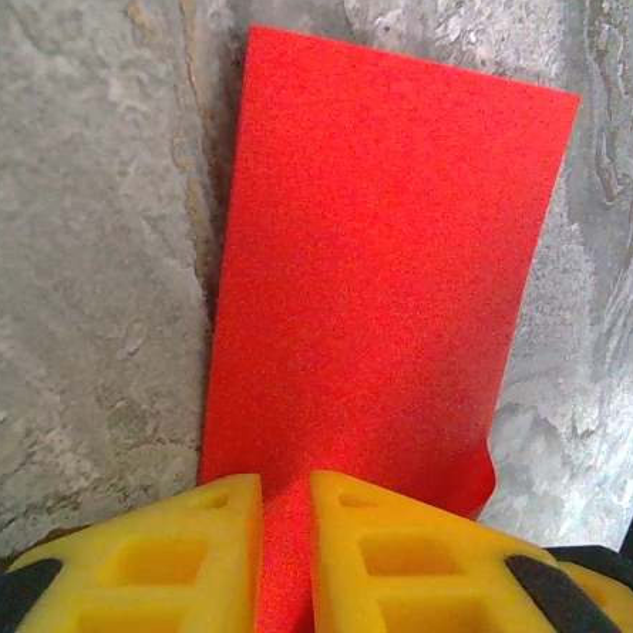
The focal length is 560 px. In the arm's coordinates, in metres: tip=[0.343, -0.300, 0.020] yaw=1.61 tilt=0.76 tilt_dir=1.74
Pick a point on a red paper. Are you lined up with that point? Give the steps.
Red paper: at (396, 177)
Going straight down, the gripper lands at: (267, 493)
Gap right in the image ≈ 0.027 m
Gap up in the image ≈ 0.051 m
Image right, in the arm's axes = (cos(yaw), sin(yaw)) = (cos(1.61), sin(1.61)) = (-0.039, 0.999)
Image up, in the arm's axes = (-sin(yaw), cos(yaw)) = (-0.999, -0.039)
Move = gap right · image right + gap up · image up = 0.027 · (-0.039, 0.999) + 0.051 · (-0.999, -0.039) = (-0.052, 0.025) m
Target = tip + move = (0.343, -0.300) + (-0.052, 0.025) = (0.291, -0.275) m
Distance to move = √((-0.052)² + 0.025²) = 0.058 m
Lined up (within 0.02 m)? 0.058 ≥ 0.02, so no
